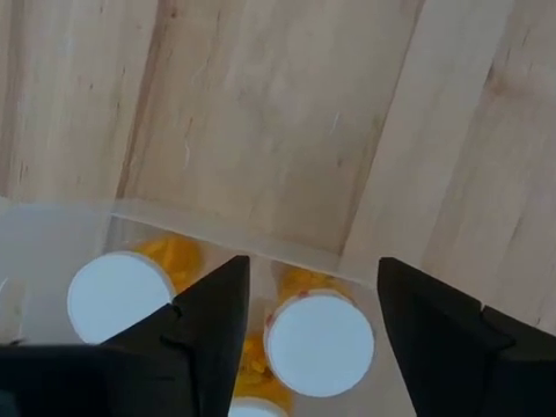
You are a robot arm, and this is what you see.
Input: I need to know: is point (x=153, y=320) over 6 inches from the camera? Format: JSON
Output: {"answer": false}
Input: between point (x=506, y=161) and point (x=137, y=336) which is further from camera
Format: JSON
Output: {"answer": "point (x=506, y=161)"}
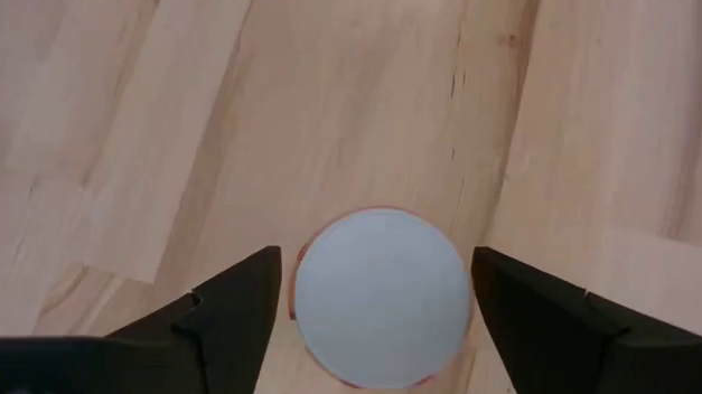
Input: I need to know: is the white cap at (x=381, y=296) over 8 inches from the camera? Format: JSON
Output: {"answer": false}
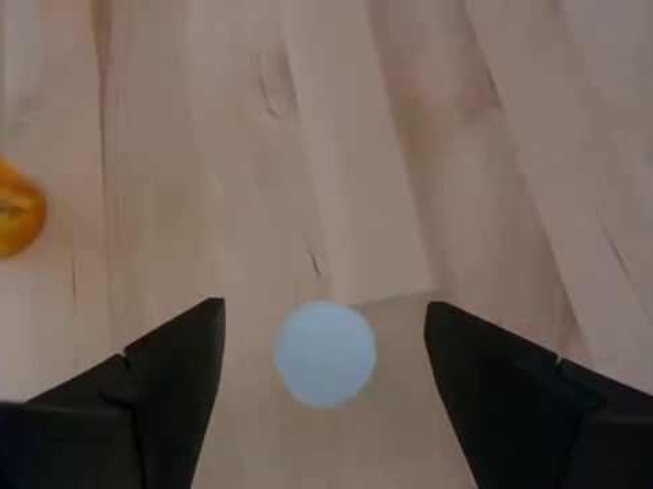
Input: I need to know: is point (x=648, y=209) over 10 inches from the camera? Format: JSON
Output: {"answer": false}
